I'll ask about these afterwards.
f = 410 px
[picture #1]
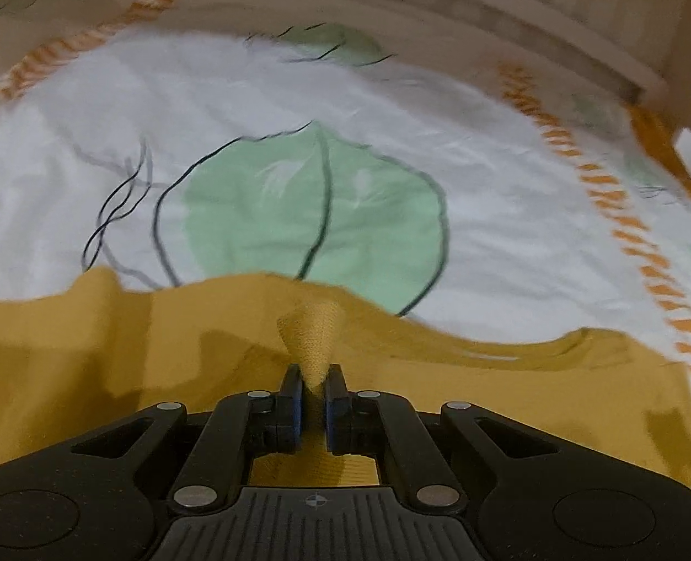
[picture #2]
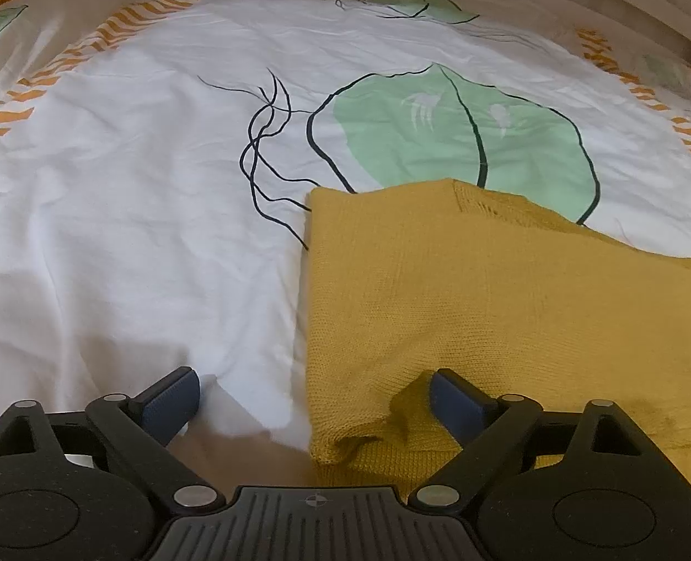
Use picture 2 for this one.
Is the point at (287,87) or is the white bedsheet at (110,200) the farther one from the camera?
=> the point at (287,87)
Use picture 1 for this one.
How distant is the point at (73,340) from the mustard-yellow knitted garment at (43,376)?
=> 2.4 cm
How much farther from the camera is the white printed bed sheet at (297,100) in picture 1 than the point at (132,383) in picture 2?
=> 31.3 cm
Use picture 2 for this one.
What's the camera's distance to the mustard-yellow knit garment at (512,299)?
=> 16.8 cm
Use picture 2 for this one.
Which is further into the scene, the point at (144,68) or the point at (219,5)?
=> the point at (219,5)
